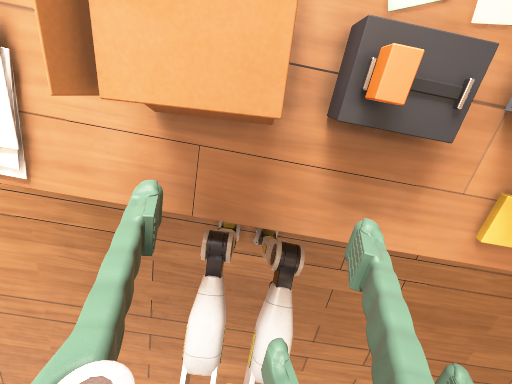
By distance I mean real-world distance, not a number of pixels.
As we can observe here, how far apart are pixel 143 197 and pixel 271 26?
186mm

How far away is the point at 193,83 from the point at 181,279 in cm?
138.7

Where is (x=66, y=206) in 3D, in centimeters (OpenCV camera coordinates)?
(-93.9, 7.2, 129.4)

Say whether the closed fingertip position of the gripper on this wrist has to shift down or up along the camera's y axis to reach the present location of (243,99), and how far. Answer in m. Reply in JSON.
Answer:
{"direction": "up", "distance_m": 0.109}

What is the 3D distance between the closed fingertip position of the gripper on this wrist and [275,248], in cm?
63.7

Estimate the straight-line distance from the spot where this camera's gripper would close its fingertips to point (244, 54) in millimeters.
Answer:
158

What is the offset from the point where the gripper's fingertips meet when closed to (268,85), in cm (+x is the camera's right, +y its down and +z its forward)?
(1.1, -12.0, 7.2)

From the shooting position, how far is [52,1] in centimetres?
22.1

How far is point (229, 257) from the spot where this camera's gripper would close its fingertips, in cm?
61.3

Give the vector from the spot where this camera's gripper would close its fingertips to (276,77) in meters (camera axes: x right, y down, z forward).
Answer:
(0.018, -0.127, 0.069)

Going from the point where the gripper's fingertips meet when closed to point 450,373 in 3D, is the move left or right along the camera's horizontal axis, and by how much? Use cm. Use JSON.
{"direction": "right", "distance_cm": 14.5}

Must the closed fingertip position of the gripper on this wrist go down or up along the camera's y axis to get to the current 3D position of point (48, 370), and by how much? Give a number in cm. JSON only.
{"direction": "down", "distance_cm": 2.3}

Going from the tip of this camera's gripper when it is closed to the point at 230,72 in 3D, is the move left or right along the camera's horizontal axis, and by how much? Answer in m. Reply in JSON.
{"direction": "left", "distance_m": 0.025}

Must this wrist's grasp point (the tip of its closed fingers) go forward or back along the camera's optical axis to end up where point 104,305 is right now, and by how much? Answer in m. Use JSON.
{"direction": "back", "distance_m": 0.095}

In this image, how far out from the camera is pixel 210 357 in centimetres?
68.8

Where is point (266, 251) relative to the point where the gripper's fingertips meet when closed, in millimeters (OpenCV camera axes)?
(36, 192, 752)

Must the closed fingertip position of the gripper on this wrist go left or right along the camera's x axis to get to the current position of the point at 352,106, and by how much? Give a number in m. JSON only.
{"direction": "right", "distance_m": 0.122}

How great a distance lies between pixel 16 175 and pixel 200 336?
546 millimetres

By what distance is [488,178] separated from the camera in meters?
0.427

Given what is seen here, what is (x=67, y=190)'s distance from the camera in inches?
17.64
